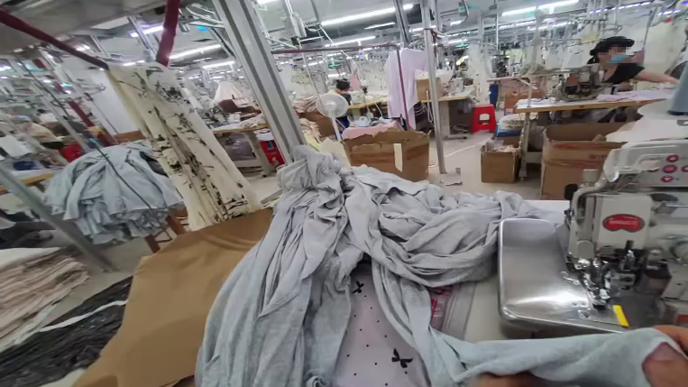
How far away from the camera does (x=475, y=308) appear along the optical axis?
40.7 centimetres

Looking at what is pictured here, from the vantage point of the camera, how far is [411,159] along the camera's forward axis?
6.971ft

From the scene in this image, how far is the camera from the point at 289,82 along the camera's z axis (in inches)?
219.42

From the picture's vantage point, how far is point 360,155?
7.254 feet

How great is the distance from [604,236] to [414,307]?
268 millimetres

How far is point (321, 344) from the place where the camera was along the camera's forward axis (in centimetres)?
40.4

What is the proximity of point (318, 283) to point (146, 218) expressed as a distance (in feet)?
5.835

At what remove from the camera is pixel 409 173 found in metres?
2.195

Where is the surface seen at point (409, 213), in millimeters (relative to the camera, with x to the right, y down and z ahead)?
(126, 48, 520)

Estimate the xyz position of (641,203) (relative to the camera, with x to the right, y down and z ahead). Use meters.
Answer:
(0.280, 0.013, 0.220)

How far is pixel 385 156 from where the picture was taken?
2070 mm

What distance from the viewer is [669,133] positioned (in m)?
1.349

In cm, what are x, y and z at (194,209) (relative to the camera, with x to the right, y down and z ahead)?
(-31.6, 4.3, 69.8)

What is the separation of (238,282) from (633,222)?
538 millimetres

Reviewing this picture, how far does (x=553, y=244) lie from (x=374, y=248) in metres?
0.276

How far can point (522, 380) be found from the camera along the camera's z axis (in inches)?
8.50

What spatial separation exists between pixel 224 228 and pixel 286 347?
51.5 centimetres
